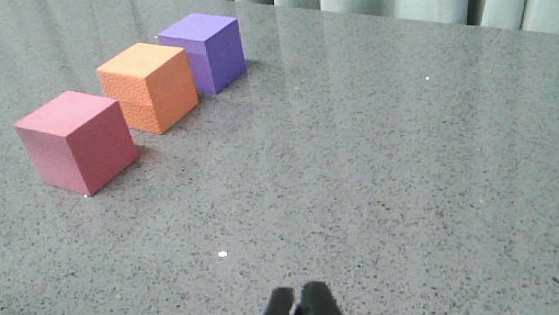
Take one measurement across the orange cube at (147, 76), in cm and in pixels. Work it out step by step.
Physical size ≈ 8.5 cm
Opposite edges: (128, 48), (177, 121)
Size in the image = √((177 − 128)² + (121 − 48)²) = 88 px
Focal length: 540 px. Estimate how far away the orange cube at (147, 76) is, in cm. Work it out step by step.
Depth = focal length × physical size / size in the image = 540 × 8.5 / 88 = 52.2 cm
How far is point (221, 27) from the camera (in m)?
0.548
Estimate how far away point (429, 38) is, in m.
0.609
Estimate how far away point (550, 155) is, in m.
0.422
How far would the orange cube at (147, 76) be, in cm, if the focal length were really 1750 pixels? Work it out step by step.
Depth = focal length × physical size / size in the image = 1750 × 8.5 / 88 = 169.0 cm
